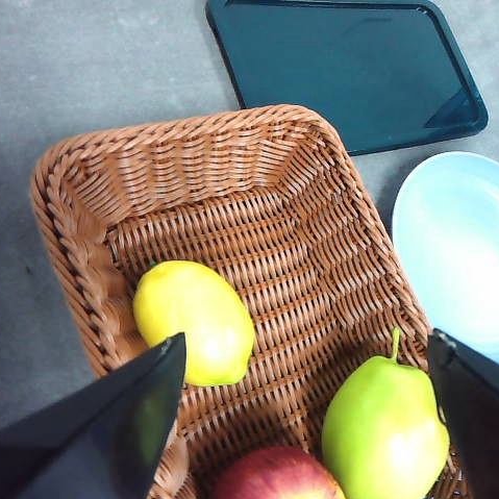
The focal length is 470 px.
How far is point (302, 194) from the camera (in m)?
0.354
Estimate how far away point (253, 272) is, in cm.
33.4
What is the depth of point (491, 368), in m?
0.106
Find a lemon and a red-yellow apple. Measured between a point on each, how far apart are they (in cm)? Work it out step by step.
Lemon: pixel (194, 322), depth ≈ 25.3 cm
Red-yellow apple: pixel (275, 480), depth ≈ 23.4 cm
Offset in the image plane ≈ 8.7 cm
Depth offset = 25.3 - 23.4 = 1.9 cm
Total distance = √(offset in the image plane² + depth offset²) = √(8.7² + 1.9²) = 8.9 cm
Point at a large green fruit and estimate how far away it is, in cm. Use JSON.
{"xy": [384, 431], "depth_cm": 26.6}
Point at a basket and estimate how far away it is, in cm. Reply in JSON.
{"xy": [63, 208], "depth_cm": 24.7}
